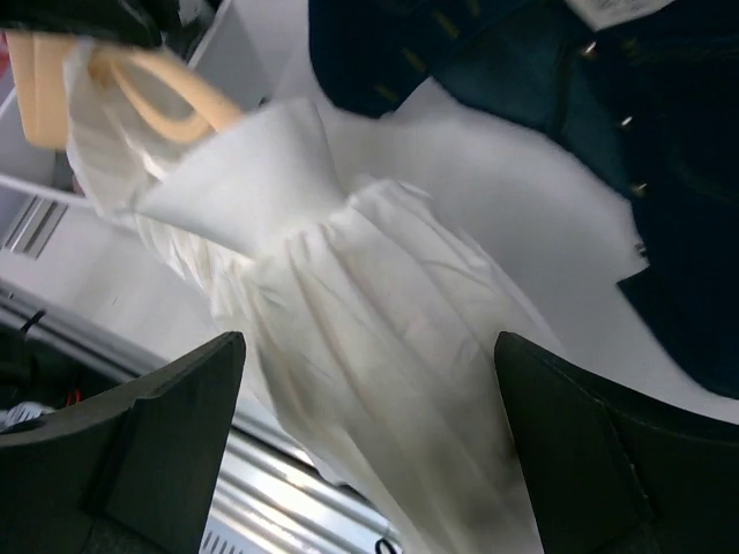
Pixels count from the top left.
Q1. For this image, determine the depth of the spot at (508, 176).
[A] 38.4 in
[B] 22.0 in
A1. [B] 22.0 in

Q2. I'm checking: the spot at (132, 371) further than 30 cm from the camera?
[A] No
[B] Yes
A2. [B] Yes

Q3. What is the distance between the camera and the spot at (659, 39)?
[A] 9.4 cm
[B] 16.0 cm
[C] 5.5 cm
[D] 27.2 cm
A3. [D] 27.2 cm

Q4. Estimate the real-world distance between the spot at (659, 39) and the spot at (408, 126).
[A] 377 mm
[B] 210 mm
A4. [A] 377 mm

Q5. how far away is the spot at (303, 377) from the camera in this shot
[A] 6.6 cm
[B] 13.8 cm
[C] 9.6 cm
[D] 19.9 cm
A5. [B] 13.8 cm

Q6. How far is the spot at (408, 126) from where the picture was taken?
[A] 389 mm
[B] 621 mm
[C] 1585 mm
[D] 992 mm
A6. [B] 621 mm

